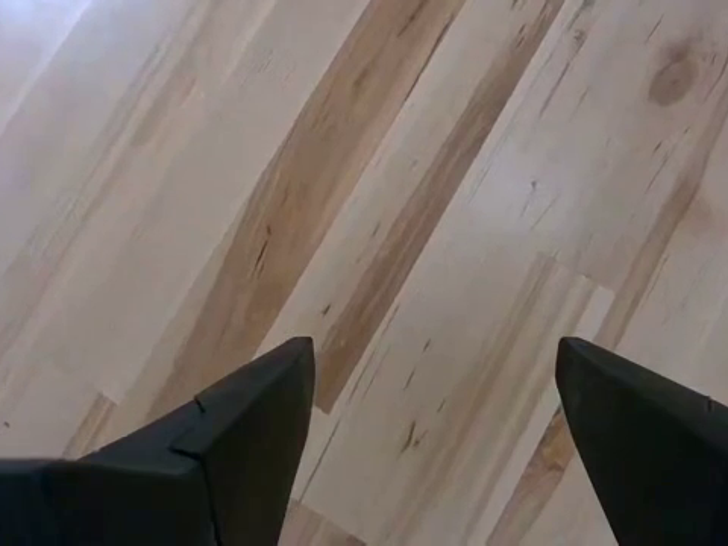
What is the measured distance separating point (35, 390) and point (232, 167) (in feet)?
0.47

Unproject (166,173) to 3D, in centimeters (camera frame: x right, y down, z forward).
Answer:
(-9.9, -5.0, 25.3)

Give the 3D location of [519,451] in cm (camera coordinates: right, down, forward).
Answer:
(6.9, 7.9, 21.3)

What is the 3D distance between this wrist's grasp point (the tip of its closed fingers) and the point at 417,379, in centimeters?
11.9

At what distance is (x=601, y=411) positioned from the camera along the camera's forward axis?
0.08m

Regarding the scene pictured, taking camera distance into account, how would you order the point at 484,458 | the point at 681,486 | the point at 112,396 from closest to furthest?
the point at 681,486, the point at 484,458, the point at 112,396

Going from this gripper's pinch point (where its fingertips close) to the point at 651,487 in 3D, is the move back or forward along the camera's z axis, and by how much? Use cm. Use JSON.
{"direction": "back", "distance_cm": 3.7}

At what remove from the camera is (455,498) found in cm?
21.4

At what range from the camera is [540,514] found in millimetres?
208

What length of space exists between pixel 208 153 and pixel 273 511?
0.676 ft

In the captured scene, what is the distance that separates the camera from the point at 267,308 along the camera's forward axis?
0.24 meters

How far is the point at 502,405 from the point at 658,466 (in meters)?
0.15

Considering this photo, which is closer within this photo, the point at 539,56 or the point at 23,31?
the point at 539,56

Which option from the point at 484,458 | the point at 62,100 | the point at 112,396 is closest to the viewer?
the point at 484,458

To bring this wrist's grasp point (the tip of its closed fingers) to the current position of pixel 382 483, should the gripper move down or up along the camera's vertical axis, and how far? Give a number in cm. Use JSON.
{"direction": "down", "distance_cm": 7.4}

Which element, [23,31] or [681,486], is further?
[23,31]

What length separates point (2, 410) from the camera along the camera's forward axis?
0.802ft

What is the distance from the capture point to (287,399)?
0.286ft

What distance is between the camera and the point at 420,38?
249mm

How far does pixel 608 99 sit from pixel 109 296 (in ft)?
0.86

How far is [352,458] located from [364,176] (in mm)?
132

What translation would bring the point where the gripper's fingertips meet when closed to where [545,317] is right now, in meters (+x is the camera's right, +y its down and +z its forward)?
(0.066, 0.001, 0.112)

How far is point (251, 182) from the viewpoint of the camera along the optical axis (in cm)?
24.7

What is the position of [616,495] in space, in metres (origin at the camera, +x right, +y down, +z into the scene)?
(0.044, 0.038, 0.081)

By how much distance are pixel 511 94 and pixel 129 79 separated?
0.20m

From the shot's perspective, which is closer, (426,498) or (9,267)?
(426,498)

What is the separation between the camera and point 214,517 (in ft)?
0.21
